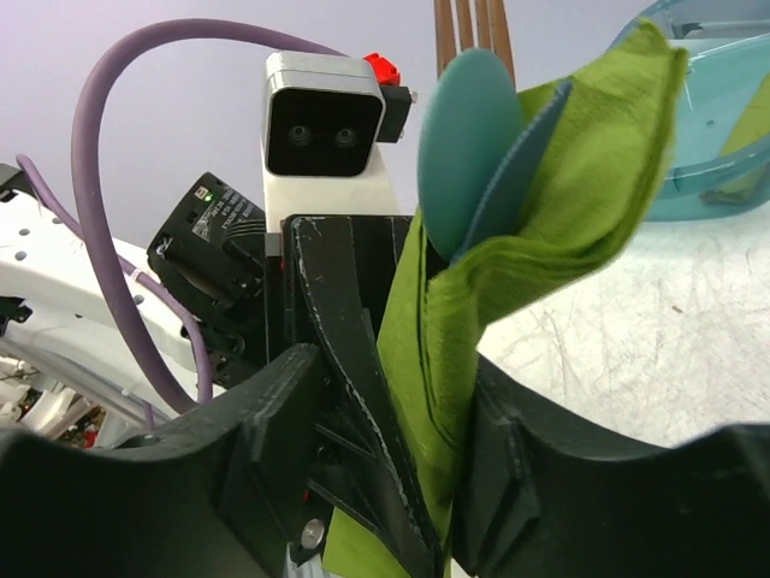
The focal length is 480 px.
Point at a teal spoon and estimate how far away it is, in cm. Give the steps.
Position in the image: (474, 119)
Edge pixels: (422, 216), (503, 64)
Size in the image = sqrt((503 - 422)^2 + (216 - 64)^2) = 172 px
Actual size ≈ 3.6 cm
Depth = focal length * actual size / size in the image = 480 * 3.6 / 172 = 10.0 cm
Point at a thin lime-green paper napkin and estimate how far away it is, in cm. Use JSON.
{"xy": [605, 163], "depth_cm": 8.5}
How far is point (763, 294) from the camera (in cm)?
36.9
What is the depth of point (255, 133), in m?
0.641
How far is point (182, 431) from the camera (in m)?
0.078
